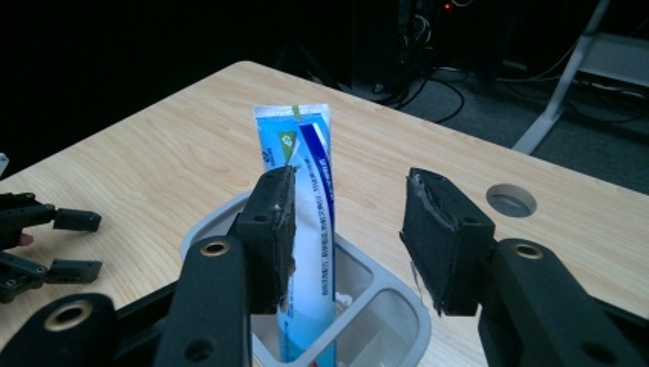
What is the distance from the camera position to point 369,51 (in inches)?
59.28

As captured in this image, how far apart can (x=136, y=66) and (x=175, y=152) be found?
539 mm

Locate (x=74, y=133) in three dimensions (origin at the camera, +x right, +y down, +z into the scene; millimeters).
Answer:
(-579, -118, 767)

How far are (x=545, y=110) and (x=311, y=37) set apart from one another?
3.544 feet

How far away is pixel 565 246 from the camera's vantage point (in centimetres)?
31.0

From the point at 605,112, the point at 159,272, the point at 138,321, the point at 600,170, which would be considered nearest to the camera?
the point at 138,321

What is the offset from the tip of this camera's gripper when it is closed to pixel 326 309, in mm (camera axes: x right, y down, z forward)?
(-7, 64, 78)

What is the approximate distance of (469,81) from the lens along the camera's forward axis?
1765 millimetres

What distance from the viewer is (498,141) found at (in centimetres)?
141.2

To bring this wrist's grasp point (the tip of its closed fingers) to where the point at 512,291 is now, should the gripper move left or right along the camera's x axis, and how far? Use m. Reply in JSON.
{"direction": "right", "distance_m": 0.026}

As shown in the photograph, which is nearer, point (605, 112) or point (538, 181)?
point (538, 181)

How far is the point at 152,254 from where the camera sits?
0.342 meters

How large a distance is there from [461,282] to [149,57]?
3.274 feet

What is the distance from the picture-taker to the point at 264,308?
0.268 feet

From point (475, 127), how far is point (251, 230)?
159.6 cm

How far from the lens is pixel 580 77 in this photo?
167.6cm

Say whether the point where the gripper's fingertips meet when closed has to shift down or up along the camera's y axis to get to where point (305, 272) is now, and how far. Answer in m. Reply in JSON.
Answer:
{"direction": "down", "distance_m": 0.041}

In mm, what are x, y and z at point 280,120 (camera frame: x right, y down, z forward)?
(-22, -33, 170)

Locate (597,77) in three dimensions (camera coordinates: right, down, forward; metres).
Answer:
(1.373, -0.537, 1.647)

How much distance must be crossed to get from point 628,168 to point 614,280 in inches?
52.73

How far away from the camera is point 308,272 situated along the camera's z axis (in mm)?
185

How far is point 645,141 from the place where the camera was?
4.454 feet

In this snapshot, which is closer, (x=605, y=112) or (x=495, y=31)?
(x=495, y=31)

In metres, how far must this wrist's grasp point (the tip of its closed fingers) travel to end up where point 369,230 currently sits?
0.236

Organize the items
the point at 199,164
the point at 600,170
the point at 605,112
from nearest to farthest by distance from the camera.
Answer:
the point at 199,164 → the point at 600,170 → the point at 605,112

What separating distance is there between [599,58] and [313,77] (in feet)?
3.760
